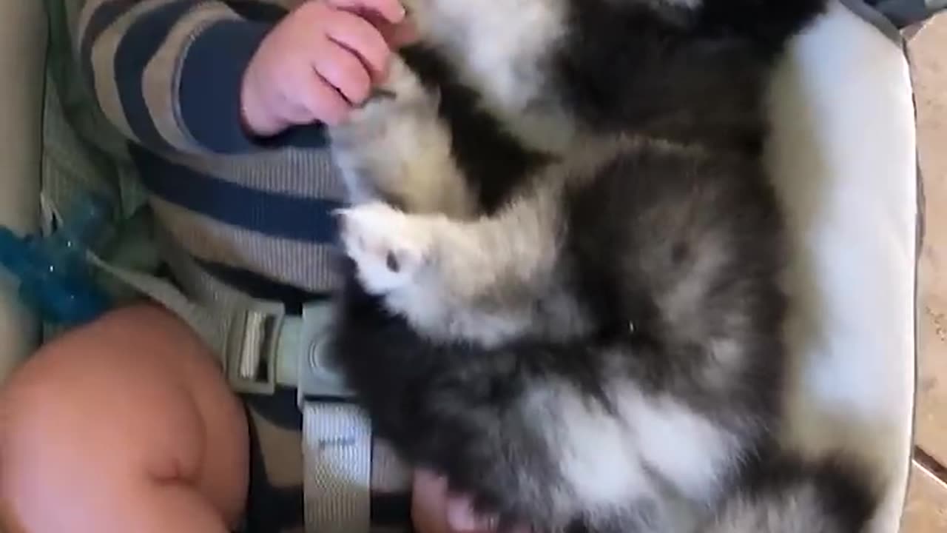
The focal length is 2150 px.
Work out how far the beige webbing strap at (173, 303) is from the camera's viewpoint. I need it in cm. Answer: 113 centimeters
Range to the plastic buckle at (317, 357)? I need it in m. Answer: 1.10 meters
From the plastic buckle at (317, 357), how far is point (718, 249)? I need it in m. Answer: 0.23 meters
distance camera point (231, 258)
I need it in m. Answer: 1.12 meters
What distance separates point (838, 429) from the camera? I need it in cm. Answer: 108 centimeters
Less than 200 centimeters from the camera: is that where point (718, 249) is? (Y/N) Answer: Y
